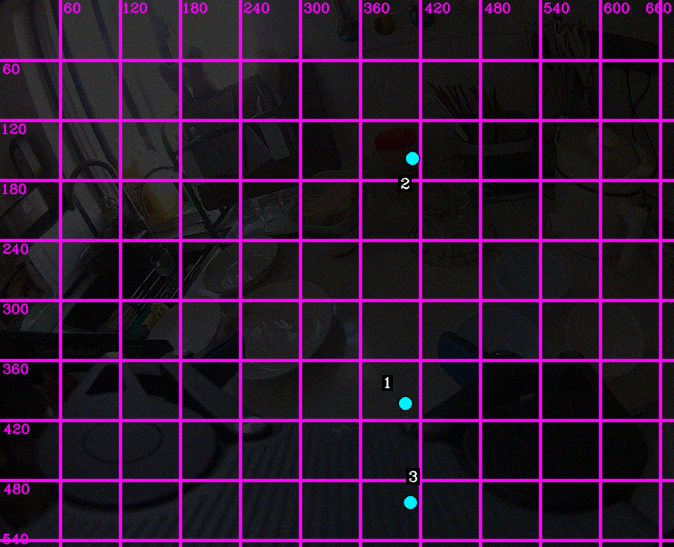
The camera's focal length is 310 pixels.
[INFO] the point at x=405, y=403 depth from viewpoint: 34.3 centimeters
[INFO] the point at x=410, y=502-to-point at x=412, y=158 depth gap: 56.7 centimeters
